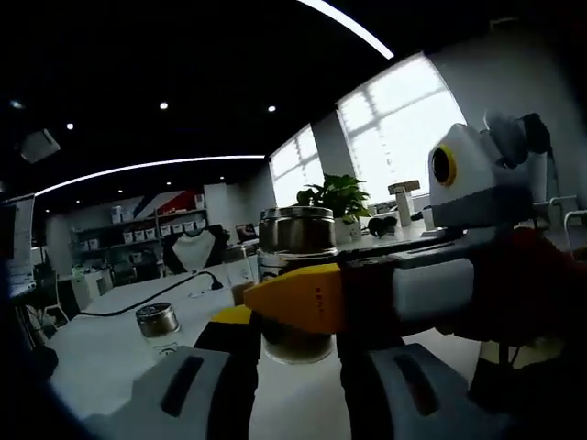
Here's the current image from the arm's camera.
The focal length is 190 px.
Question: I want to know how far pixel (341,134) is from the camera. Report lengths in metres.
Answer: 2.700 metres

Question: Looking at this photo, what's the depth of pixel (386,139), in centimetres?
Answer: 220.2 centimetres

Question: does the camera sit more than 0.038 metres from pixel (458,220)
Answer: yes

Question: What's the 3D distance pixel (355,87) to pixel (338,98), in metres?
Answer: 0.359 metres

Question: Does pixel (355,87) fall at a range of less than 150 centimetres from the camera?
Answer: no

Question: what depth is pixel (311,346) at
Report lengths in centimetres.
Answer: 8.6 centimetres

